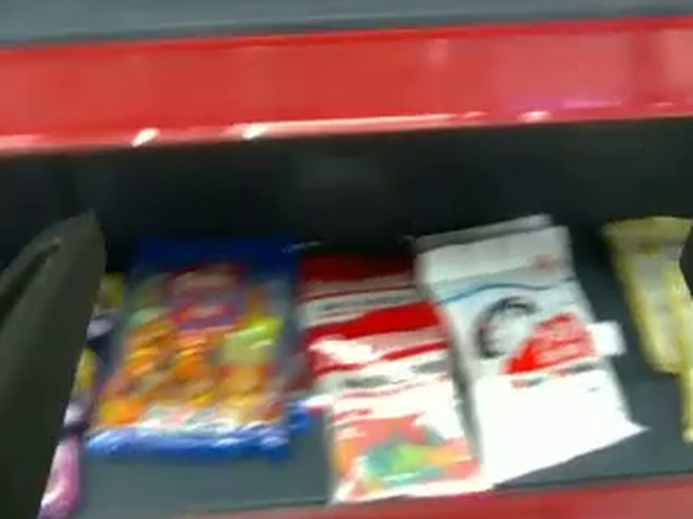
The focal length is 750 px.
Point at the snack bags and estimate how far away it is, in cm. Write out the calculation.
Location: (367, 369)
Endpoints: (371, 312), (412, 495)
Size in pixels = √((412 - 371)² + (495 - 312)²) = 188 px
Physical size ≈ 16.2 cm
Depth = focal length · physical size / size in pixels = 750 · 16.2 / 188 = 64.6 cm
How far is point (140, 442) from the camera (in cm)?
60.8
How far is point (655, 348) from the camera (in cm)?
69.1
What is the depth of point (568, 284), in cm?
68.9
